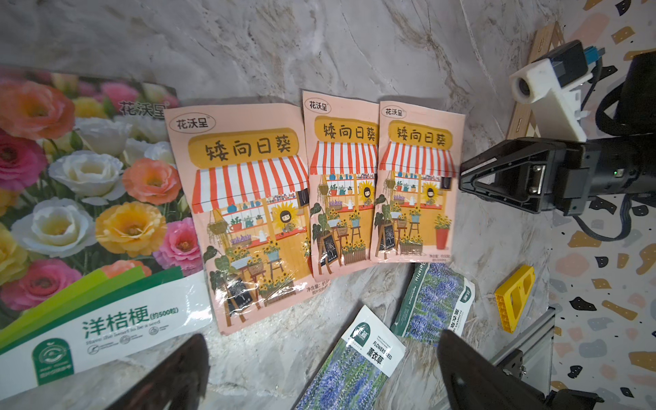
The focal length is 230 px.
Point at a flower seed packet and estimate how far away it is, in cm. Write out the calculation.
Pixel: (237, 146)
Endpoints: (194, 222), (307, 195)
Apparent span = sqrt((307 - 194)^2 + (222 - 195)^2) = 116 px
Actual span ≈ 9.7 cm
Depth = focal length * actual span / apparent span = 230 * 9.7 / 116 = 19.2 cm
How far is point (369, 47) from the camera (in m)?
0.251
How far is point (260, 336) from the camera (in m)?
0.210
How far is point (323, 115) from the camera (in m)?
0.226
